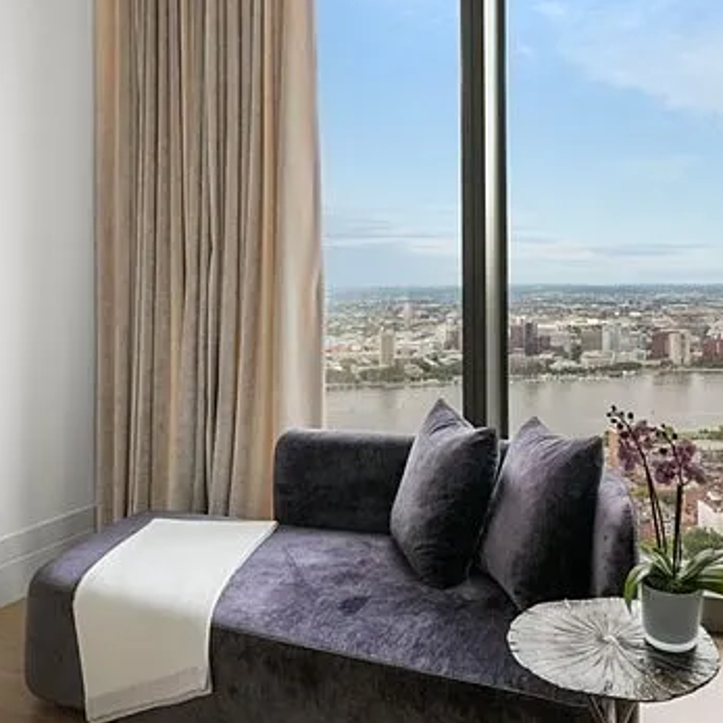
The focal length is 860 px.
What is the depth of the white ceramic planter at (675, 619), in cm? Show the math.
Edge pixels: (671, 592), (671, 653)
Physical size ~ 11.4 cm
Size in the image = 653 - 592 = 61 px
Depth = focal length * physical size / size in the image = 860 * 11.4 / 61 = 160.7 cm
